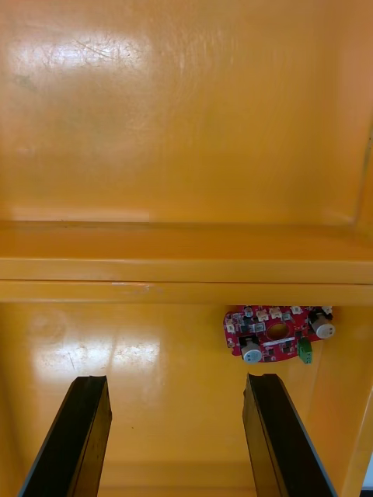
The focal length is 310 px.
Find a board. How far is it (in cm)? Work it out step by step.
Location: (275, 334)
Endpoints: (225, 334), (332, 334)
Size in pixels = 332 - 225 = 107 px
Real size ~ 8.7 cm
Distance = focal length * real size / size in pixels = 310 * 8.7 / 107 = 25.2 cm
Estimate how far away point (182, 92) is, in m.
0.212
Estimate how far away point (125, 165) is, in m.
0.227
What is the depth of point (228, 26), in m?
0.199
